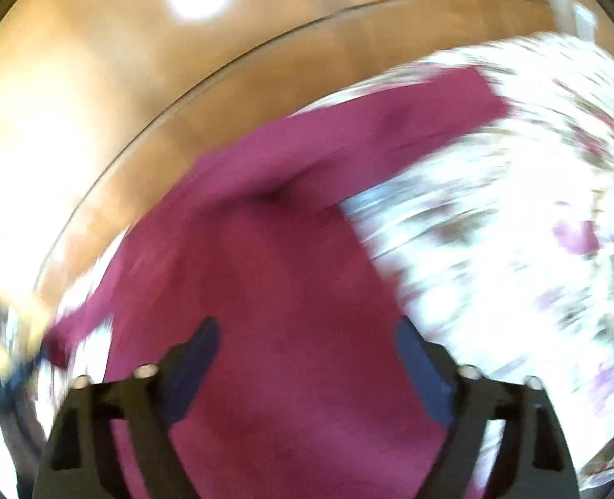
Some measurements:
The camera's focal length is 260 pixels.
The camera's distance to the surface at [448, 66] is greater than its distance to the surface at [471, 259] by 151 mm.
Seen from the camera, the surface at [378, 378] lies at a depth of 126 mm.
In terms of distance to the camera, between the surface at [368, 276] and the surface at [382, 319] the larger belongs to the surface at [368, 276].
